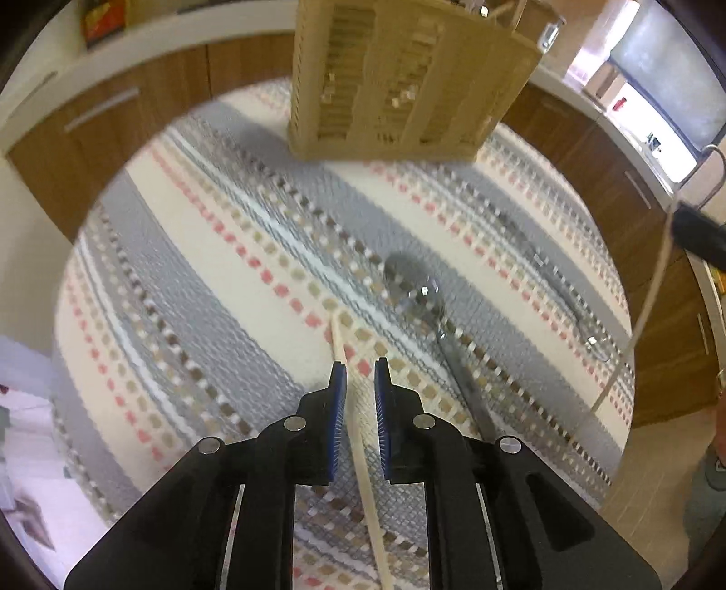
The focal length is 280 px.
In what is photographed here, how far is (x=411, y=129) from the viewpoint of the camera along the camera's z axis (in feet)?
0.614

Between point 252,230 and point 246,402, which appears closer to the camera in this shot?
point 246,402

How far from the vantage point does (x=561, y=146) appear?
0.648m

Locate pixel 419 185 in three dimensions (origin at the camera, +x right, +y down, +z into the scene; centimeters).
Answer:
(4.7, -9.4, 21.1)

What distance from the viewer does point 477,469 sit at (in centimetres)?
6.0

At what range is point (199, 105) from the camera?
0.284 metres

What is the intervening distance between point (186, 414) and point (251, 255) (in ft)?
0.334

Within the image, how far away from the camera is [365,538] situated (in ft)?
0.366

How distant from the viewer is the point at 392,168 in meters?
0.213

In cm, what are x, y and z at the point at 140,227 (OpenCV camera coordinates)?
(-16.2, -5.4, 15.0)

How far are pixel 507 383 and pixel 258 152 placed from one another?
25.5 cm

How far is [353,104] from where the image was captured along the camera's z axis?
157 millimetres

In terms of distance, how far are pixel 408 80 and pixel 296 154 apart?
10.4 centimetres

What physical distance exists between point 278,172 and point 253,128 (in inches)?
2.84

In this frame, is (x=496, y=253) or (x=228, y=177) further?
(x=496, y=253)

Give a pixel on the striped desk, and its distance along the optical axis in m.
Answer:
(204,254), 0.154 m

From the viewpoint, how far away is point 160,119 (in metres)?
0.266
